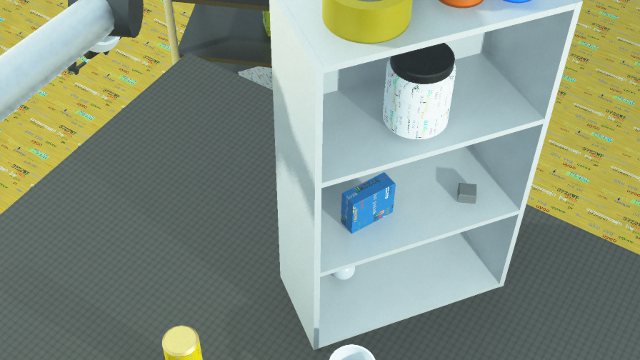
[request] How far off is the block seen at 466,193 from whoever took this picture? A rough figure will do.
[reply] Approx. 1.4 metres
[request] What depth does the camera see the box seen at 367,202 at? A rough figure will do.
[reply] Approx. 1.3 metres
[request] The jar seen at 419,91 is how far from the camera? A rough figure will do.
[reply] Approx. 1.1 metres
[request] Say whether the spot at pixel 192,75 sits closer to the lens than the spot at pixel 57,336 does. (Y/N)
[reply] N
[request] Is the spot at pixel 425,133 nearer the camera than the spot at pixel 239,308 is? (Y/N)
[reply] Y
